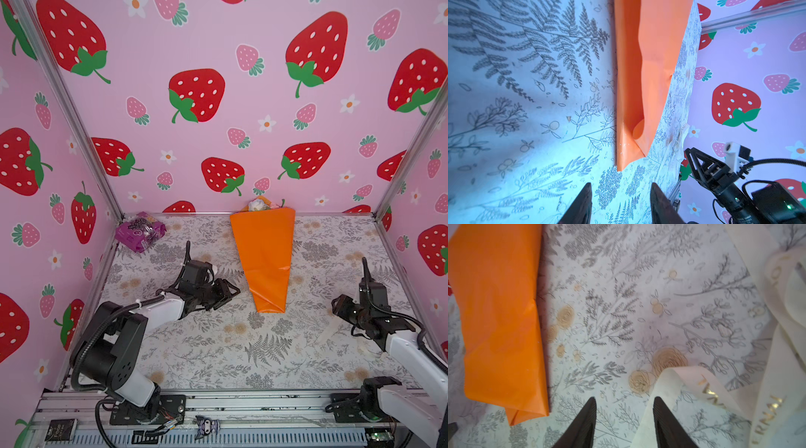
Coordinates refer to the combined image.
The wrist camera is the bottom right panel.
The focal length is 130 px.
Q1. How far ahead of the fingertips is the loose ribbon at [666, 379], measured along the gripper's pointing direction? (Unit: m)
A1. 0.043

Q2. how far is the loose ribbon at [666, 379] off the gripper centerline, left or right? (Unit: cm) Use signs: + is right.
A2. 4.9

